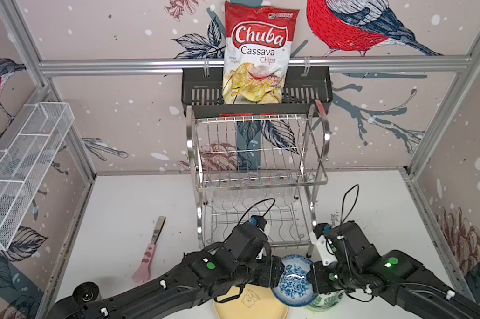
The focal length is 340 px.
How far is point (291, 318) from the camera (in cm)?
88.3
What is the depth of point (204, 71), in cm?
93.2
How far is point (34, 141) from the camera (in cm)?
88.5
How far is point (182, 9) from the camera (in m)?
0.872
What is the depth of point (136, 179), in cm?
123.8
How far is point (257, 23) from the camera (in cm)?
83.2
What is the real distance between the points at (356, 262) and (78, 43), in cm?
89.3
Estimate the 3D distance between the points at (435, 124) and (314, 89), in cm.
45.8
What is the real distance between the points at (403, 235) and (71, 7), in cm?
113.4
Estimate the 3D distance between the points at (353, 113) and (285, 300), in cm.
66.4
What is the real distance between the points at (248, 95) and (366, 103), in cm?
43.8
